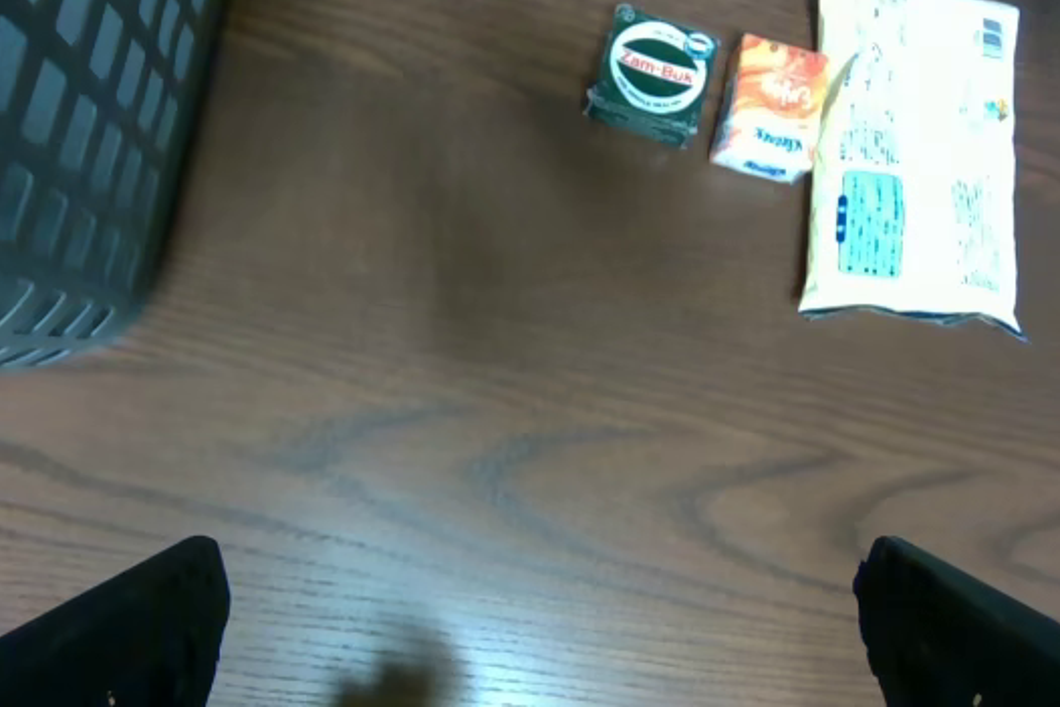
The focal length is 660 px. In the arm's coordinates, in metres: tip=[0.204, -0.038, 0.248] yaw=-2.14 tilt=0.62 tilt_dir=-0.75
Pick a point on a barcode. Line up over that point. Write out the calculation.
Barcode: pixel (990, 35)
Where the gripper would land: (468, 483)
Offset right in the picture ≈ 0.293 m
Offset up in the picture ≈ 0.260 m
Picture right, in the arm's axes = (cos(yaw), sin(yaw)) = (cos(-2.14), sin(-2.14)) = (-0.539, -0.842)
Picture up, in the arm's axes = (-sin(yaw), cos(yaw)) = (0.842, -0.539)
Move = offset right × picture right + offset up × picture up = 0.293 × (-0.539, -0.842) + 0.260 × (0.842, -0.539) = (0.061, -0.387) m
New position = tip + move = (0.204, -0.038) + (0.061, -0.387) = (0.265, -0.425) m
Length of the move = √(0.061² + (-0.387)²) = 0.392 m
Already lined up (within 0.02 m)? 0.392 ≥ 0.02, so no
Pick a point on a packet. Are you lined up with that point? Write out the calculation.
Packet: pixel (915, 156)
Where the gripper would land: (468, 483)
Offset right in the picture ≈ 0.243 m
Offset up in the picture ≈ 0.183 m
Picture right, in the arm's axes = (cos(yaw), sin(yaw)) = (cos(-2.14), sin(-2.14)) = (-0.539, -0.842)
Picture up, in the arm's axes = (-sin(yaw), cos(yaw)) = (0.842, -0.539)
Move = offset right × picture right + offset up × picture up = 0.243 × (-0.539, -0.842) + 0.183 × (0.842, -0.539) = (0.023, -0.303) m
New position = tip + move = (0.204, -0.038) + (0.023, -0.303) = (0.227, -0.341) m
Length of the move = √(0.023² + (-0.303)²) = 0.304 m
Lined up (within 0.02 m)? 0.304 ≥ 0.02, so no
